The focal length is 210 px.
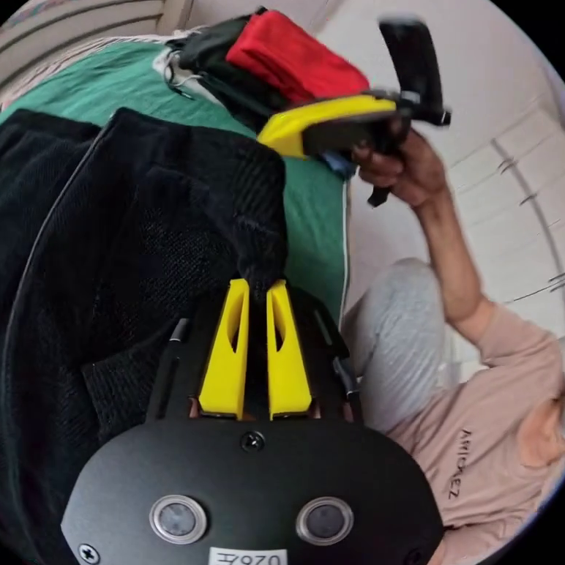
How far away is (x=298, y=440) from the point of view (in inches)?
1.83

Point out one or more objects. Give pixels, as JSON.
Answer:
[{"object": "black jacket", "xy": [125, 234]}]

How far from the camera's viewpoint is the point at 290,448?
44 millimetres

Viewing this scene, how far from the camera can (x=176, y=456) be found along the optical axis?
0.123ft

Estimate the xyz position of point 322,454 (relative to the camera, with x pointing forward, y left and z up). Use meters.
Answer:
(0.044, -0.012, -0.046)

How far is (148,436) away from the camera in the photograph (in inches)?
1.56

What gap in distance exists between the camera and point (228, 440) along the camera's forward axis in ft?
0.14

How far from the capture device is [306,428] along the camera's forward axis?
0.05 m

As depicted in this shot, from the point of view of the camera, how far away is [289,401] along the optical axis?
64 mm

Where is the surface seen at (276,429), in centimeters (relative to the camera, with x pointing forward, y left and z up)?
(4.8, 0.1, -4.1)

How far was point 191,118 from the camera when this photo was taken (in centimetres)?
37.9
